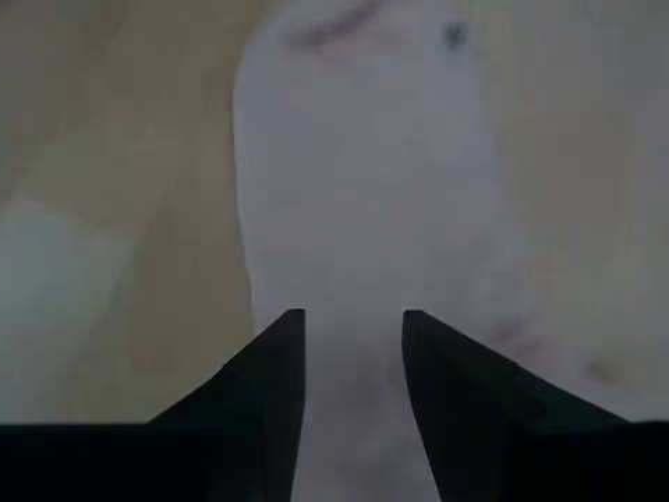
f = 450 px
Estimate the distance between the camera and pixel (609, 198).
[A] 141 mm [B] 37 mm [C] 275 mm [D] 73 mm
A
So how far away from us is pixel (463, 241) in this picture?
[A] 129 mm [B] 259 mm
A
Find the depth of pixel (127, 420).
[A] 359 mm [B] 117 mm [C] 205 mm
B
Does pixel (280, 115) fall at a range of less than 90 mm from the camera?
[A] Yes [B] No
B
Depth of pixel (358, 386) from the viewer?
[A] 116 mm [B] 497 mm [C] 240 mm
A
Report the depth value at pixel (374, 384).
[A] 116 mm [B] 219 mm
A
